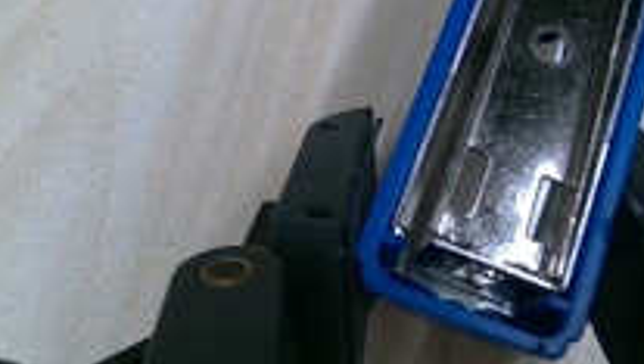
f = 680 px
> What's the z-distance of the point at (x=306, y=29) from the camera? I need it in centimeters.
12.1
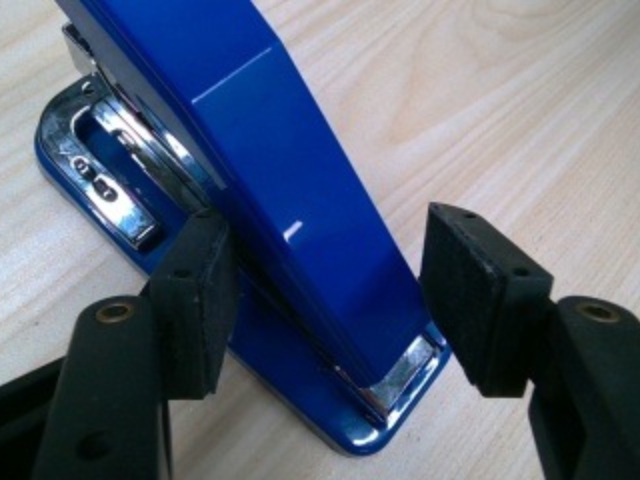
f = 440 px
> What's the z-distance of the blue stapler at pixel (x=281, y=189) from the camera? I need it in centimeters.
7.9
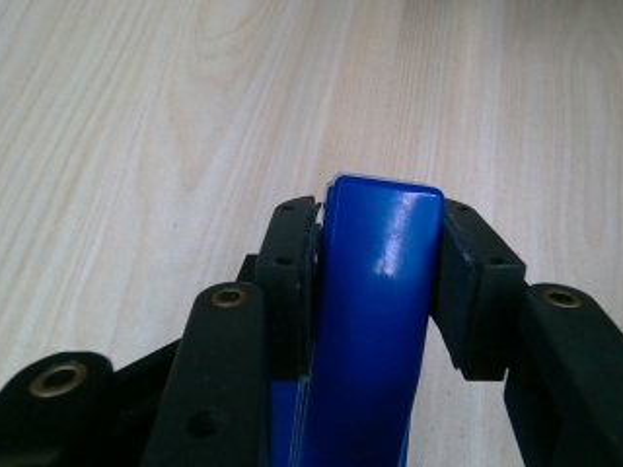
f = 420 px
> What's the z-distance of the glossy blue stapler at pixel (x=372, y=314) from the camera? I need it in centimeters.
8.6
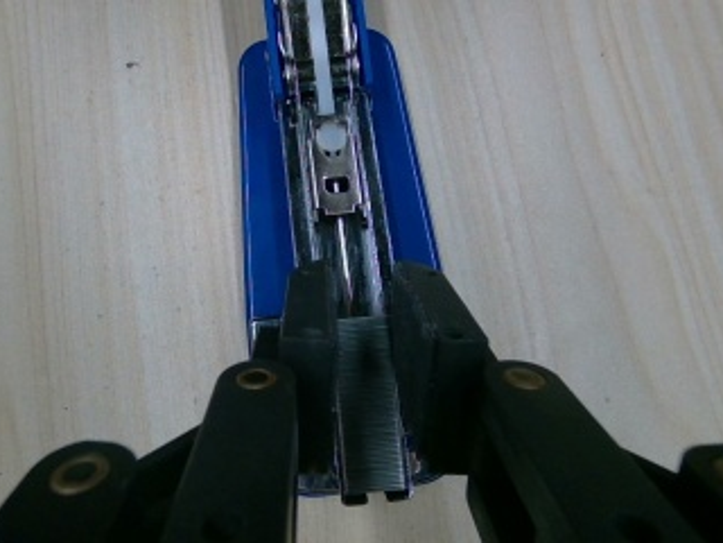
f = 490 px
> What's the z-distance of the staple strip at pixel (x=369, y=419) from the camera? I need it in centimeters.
9.2
